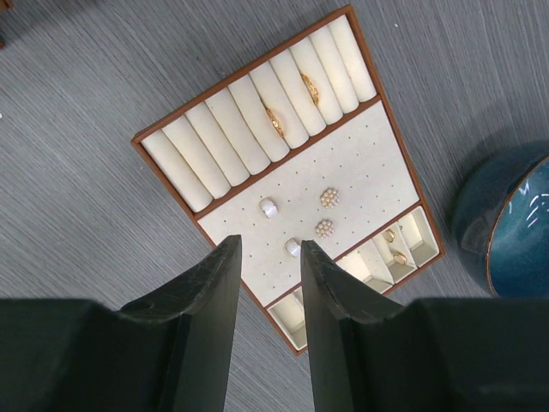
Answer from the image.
When you look at this picture and think about how far things are from the camera, which would you say is nearer, the surface at (87, 103) or the surface at (470, 137)? Answer in JSON. Answer: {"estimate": "surface at (87, 103)"}
Report the depth value at the surface at (159, 188). [meters] Answer in JSON. Answer: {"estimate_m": 0.228}
Let me know the depth of the surface at (48, 293). [meters] Answer in JSON. Answer: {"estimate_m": 0.231}
Is distance camera to the surface at (478, 229) smaller than 0.1m? Answer in JSON. Answer: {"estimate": false}
Range to the surface at (173, 217)? [meters] Answer in JSON. Answer: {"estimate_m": 0.237}
please estimate depth for the surface at (238, 74)
[meters] Answer in JSON. Answer: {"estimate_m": 0.198}
